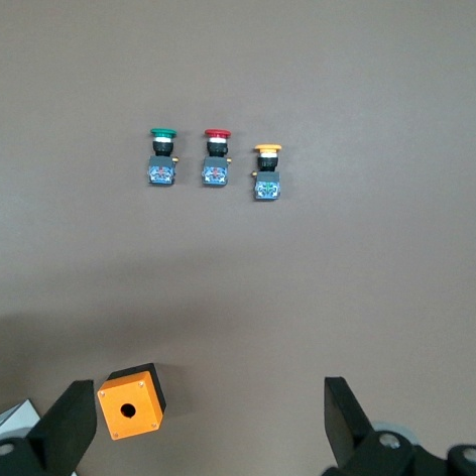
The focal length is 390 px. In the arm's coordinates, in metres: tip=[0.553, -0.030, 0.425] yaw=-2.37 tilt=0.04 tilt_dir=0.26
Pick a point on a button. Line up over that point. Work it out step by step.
Button: at (160, 153)
Going straight down, the gripper lands at: (236, 256)
Offset right in the picture ≈ -0.105 m
Offset up in the picture ≈ 0.151 m
Picture right, in the arm's axes = (cos(yaw), sin(yaw)) = (cos(-2.37), sin(-2.37)) = (-0.717, -0.697)
Picture up, in the arm's axes = (-sin(yaw), cos(yaw)) = (0.697, -0.717)
Move = offset right × picture right + offset up × picture up = -0.105 × (-0.717, -0.697) + 0.151 × (0.697, -0.717) = (0.181, -0.035) m
Target = tip + move = (0.553, -0.030) + (0.181, -0.035) = (0.734, -0.065) m
Length of the move = √(0.181² + (-0.035)²) = 0.184 m
Already lined up (within 0.02 m)? 0.184 ≥ 0.02, so no
